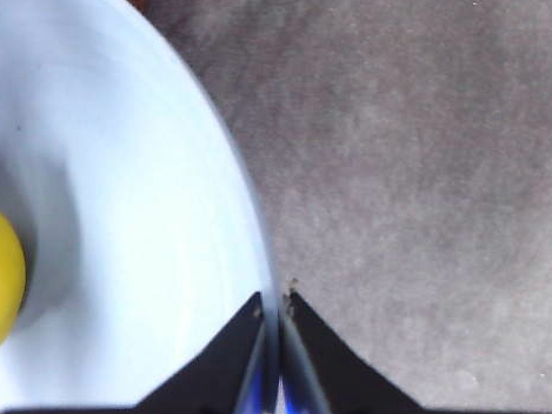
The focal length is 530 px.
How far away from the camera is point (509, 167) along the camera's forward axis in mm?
225

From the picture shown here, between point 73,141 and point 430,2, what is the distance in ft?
0.55

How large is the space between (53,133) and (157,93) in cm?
5.1

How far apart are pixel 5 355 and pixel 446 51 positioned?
221mm

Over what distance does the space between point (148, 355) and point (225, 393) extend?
0.09 m

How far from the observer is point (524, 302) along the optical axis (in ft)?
0.73

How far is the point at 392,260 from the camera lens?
9.84 inches

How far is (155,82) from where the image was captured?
0.14 m

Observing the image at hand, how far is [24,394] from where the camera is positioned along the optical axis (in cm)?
19.3

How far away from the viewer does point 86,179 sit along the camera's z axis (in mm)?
174

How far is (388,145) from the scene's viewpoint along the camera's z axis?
0.25 m

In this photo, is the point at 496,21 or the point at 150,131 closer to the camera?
the point at 150,131

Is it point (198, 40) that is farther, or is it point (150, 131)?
point (198, 40)

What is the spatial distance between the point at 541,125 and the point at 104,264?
7.06 inches

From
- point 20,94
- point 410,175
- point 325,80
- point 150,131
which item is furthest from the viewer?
point 325,80

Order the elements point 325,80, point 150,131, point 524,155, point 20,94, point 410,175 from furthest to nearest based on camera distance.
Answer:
point 325,80 → point 410,175 → point 524,155 → point 20,94 → point 150,131

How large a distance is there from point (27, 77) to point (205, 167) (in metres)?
0.07

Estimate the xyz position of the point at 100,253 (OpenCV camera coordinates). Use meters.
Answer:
(-0.058, 0.015, 0.177)

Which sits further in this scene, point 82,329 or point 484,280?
point 484,280

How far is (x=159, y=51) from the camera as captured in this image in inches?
4.93

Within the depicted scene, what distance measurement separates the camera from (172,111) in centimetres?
14.5

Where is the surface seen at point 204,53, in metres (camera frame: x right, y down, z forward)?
(-0.042, -0.089, 0.308)

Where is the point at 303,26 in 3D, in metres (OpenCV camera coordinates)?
(0.014, -0.094, 0.275)
